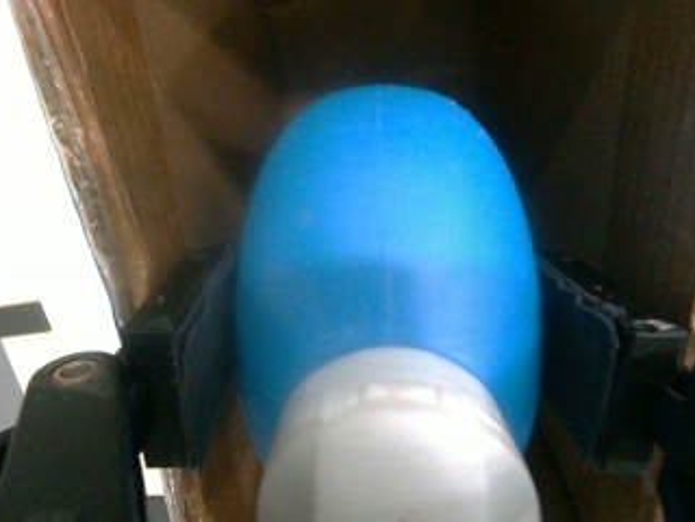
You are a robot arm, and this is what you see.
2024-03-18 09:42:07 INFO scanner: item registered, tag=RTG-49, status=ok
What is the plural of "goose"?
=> Geese
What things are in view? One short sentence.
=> A blue bottle with a pale cap, black gripper jaws and a brown cardboard box are in view.
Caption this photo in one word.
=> Grasp
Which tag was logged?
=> RTG-49
the depth at the spot at (x=257, y=146)? Reply in plain English.
=> Roughly 17.0cm.
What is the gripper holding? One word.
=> Bottle
